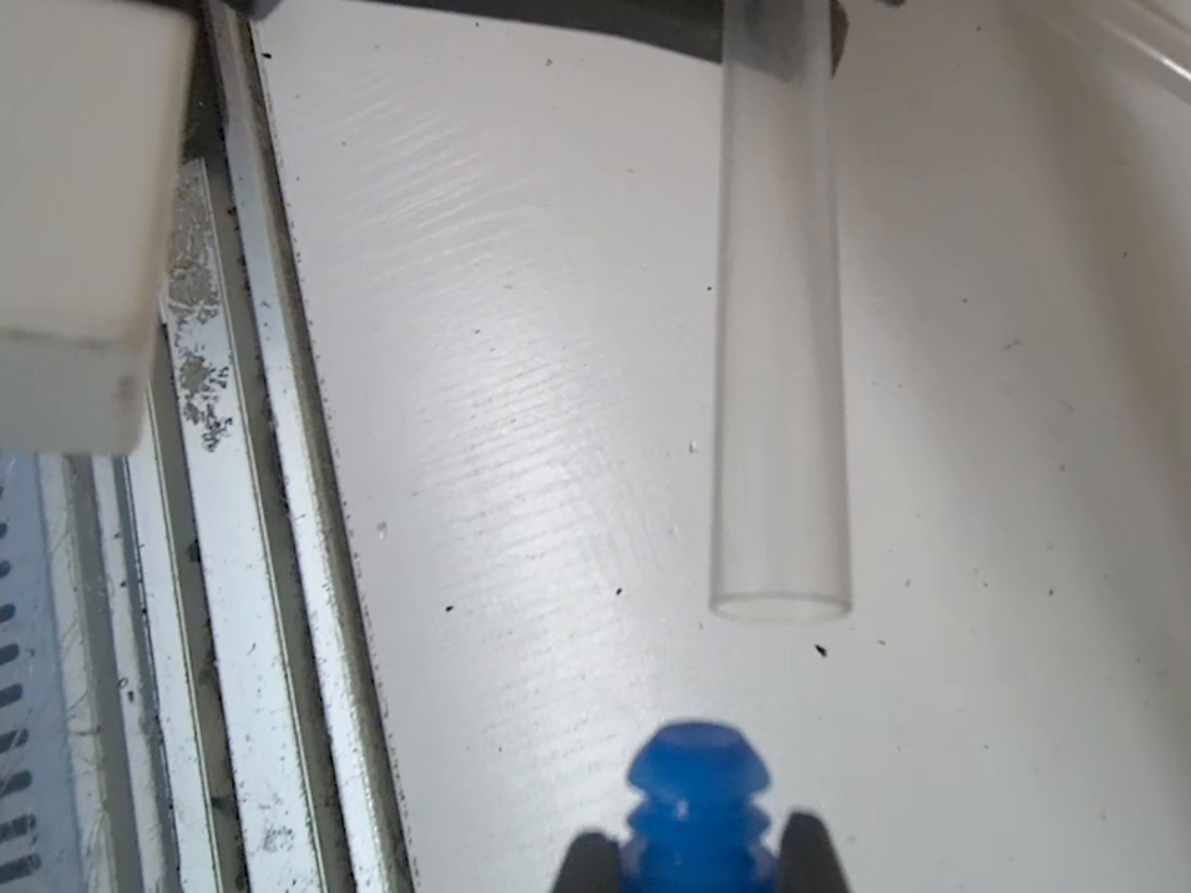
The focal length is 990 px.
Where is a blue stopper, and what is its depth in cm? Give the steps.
Location: (692, 861)
Endpoints: (623, 873), (772, 873)
Size in pixels = 772 - 623 = 149 px
Real size ≈ 1.3 cm
Distance from the camera = focal length · real size / size in pixels = 990 · 1.3 / 149 = 8.6 cm
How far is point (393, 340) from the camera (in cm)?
28.3
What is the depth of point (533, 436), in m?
0.266
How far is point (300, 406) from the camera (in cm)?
28.6
